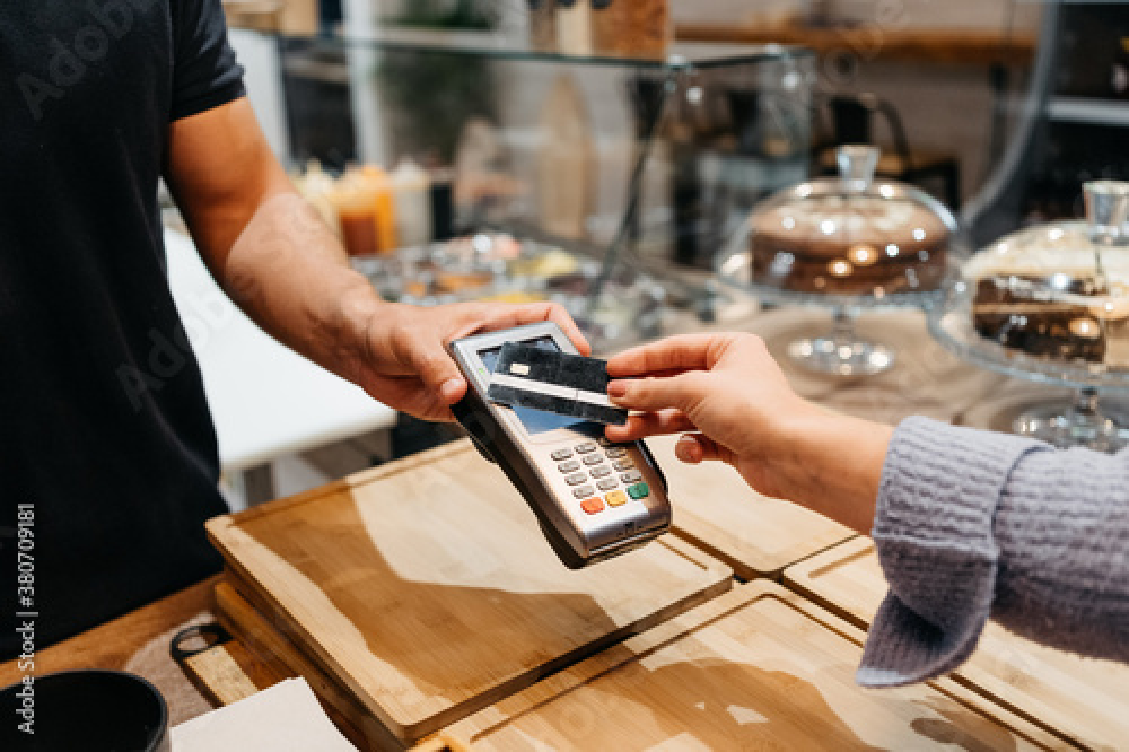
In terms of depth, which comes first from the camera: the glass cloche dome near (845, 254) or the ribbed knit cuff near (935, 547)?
The ribbed knit cuff is the nearer one.

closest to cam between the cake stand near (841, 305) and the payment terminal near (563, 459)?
The payment terminal is closest.

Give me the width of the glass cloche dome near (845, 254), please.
0.26 meters, roughly.

